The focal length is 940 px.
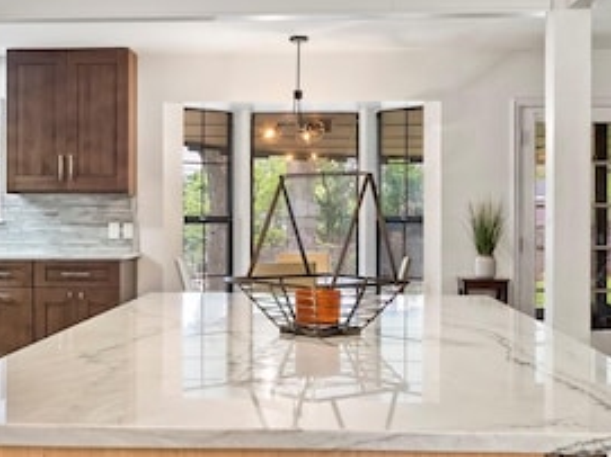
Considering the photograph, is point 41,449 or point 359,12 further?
point 359,12

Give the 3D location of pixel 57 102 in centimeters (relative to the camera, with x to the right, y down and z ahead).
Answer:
(-168, -85, 630)

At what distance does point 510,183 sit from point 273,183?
184 centimetres

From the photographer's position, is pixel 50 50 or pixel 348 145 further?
pixel 348 145

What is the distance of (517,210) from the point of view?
22.2 ft

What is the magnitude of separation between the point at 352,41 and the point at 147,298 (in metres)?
3.42

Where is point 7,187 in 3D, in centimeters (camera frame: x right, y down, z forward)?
(-203, -28, 632)

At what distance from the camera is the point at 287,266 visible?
8.75 ft

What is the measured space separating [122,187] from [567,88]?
134 inches

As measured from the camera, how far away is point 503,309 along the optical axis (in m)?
2.90

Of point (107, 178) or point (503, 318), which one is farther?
point (107, 178)

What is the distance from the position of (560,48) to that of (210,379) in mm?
2622

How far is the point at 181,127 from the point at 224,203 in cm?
80

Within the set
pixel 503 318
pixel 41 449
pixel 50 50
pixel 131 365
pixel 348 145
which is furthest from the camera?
pixel 348 145

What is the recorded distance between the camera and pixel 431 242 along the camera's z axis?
6.88 m

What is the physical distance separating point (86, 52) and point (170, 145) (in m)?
0.89

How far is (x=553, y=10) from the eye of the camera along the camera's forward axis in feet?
12.4

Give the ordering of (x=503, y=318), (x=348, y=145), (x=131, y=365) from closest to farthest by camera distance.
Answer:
(x=131, y=365), (x=503, y=318), (x=348, y=145)

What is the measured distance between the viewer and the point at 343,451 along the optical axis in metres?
1.33

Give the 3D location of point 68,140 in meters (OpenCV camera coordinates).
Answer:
(-1.60, -0.60, 6.31)

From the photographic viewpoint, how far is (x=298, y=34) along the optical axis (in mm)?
5860

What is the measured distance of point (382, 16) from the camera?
3854mm

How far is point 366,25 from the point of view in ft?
18.2
